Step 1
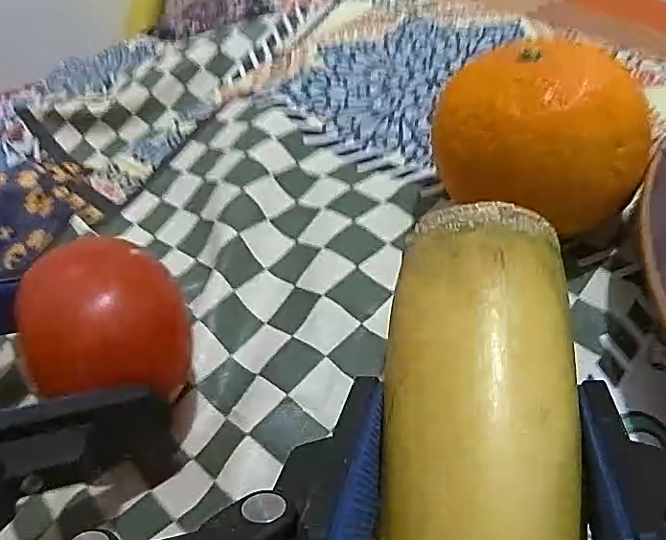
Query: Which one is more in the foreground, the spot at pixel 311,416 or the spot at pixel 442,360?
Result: the spot at pixel 442,360
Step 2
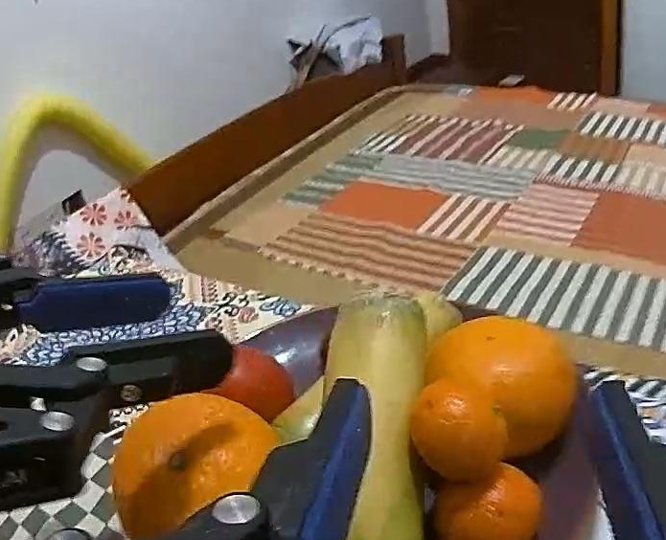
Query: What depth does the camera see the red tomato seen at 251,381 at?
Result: It's 0.242 m away.
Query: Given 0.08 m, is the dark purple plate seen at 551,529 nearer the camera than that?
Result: nope
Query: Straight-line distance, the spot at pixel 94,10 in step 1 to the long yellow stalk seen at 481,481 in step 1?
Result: Somewhere around 1.233 m.
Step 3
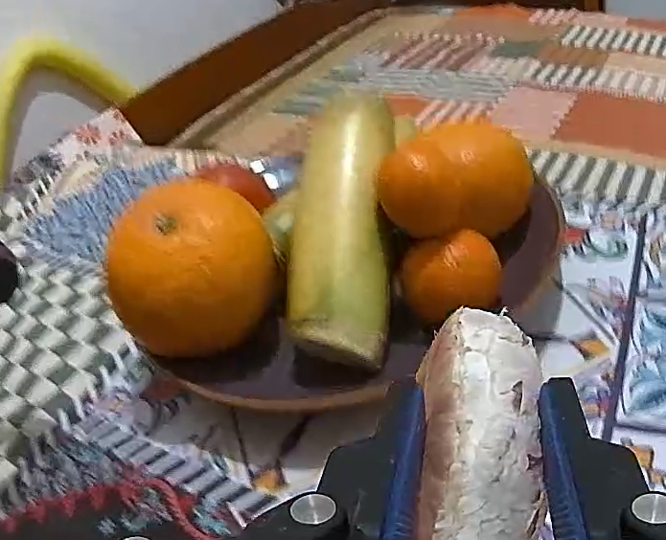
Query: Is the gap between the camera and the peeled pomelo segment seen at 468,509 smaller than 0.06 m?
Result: nope
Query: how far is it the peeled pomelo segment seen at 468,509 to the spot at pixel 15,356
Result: They're about 0.271 m apart.
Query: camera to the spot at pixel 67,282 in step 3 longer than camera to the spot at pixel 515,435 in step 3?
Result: yep
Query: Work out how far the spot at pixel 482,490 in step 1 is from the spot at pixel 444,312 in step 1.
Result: Close to 0.033 m.
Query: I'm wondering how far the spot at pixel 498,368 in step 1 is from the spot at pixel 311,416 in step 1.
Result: My estimate is 0.068 m.
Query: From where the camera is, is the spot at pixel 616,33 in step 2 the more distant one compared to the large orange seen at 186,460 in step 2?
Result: yep
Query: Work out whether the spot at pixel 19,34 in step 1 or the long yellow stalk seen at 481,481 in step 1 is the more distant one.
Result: The more distant is the spot at pixel 19,34 in step 1.
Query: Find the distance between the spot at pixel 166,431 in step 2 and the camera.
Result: 0.187 m, roughly.
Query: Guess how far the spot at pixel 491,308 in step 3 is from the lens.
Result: Around 0.207 m.
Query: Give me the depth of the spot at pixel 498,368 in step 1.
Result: Its depth is about 0.096 m.
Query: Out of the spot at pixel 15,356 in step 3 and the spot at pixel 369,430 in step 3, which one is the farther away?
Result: It's the spot at pixel 15,356 in step 3.
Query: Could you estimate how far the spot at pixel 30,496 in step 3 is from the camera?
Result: 0.208 m.
